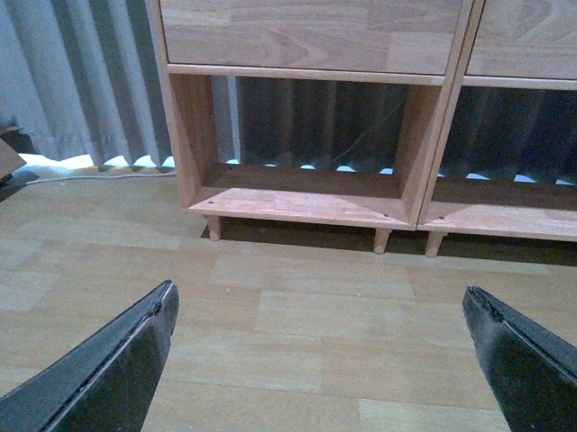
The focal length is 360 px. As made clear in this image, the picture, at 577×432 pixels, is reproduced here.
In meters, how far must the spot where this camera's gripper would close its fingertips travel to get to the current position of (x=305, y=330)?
0.699

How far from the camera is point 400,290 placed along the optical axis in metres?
0.878

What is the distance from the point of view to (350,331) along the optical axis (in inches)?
30.25

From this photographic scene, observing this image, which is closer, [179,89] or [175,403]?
[175,403]

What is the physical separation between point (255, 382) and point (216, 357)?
0.309 feet

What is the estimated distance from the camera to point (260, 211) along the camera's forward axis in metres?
0.950

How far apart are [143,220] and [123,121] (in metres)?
0.365

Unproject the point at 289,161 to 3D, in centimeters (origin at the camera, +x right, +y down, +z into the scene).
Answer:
(0.5, -19.4, 117.2)

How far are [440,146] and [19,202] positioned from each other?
1253 millimetres

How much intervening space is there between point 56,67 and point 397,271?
119.4cm

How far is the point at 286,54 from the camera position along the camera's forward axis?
71.4cm

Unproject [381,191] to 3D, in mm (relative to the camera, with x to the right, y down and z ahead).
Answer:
(273, -87, 1049)

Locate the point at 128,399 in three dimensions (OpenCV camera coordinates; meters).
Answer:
(-0.035, 0.039, 0.078)

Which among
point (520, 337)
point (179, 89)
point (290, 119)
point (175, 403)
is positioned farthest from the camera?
point (290, 119)

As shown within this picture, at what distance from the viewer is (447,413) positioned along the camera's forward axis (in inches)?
24.38

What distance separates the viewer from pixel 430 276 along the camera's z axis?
920 mm

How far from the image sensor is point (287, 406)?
0.630 meters

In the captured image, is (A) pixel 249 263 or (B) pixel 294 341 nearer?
(B) pixel 294 341

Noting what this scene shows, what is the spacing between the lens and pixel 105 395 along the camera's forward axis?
69mm

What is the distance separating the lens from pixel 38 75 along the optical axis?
1.133 metres

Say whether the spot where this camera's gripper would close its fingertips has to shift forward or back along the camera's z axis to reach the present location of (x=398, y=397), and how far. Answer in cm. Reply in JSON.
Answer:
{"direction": "forward", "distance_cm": 54.4}

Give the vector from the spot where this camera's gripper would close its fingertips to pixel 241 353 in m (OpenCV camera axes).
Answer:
(-0.103, 0.242, 0.614)

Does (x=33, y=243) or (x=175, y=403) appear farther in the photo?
(x=33, y=243)

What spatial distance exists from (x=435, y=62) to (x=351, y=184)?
0.443 meters

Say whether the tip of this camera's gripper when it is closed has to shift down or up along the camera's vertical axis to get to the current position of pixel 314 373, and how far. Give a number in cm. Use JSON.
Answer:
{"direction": "down", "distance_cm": 27.0}

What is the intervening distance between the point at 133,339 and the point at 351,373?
68.1 centimetres

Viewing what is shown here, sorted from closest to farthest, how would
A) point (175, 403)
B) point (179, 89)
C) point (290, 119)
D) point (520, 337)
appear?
1. point (520, 337)
2. point (175, 403)
3. point (179, 89)
4. point (290, 119)
